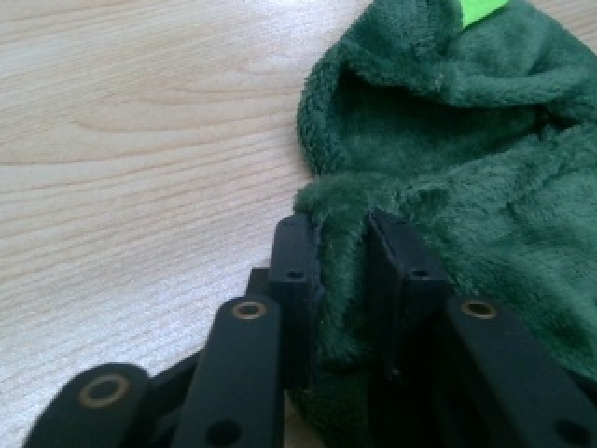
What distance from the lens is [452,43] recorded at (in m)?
0.118

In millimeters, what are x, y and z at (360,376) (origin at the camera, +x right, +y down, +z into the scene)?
(13, 31, 82)

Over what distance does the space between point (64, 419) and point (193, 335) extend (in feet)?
0.175

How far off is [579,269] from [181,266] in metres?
0.098

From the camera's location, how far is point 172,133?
0.408ft

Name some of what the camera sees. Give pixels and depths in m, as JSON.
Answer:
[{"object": "fleece", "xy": [508, 187], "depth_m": 0.097}]

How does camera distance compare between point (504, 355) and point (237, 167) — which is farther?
point (237, 167)

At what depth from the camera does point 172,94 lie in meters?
0.129

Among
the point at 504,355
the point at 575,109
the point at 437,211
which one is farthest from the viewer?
the point at 575,109

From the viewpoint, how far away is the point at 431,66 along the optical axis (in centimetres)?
11.5

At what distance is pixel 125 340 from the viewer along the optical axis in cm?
10.2

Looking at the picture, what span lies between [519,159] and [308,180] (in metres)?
0.057

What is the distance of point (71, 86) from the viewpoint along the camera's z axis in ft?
0.412

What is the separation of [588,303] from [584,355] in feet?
0.050

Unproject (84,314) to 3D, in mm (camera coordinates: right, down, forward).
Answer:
(-54, 23, 103)

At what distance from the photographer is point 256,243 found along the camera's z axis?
115mm

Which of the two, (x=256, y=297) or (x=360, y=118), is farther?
(x=360, y=118)

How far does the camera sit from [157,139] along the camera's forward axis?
0.123 meters
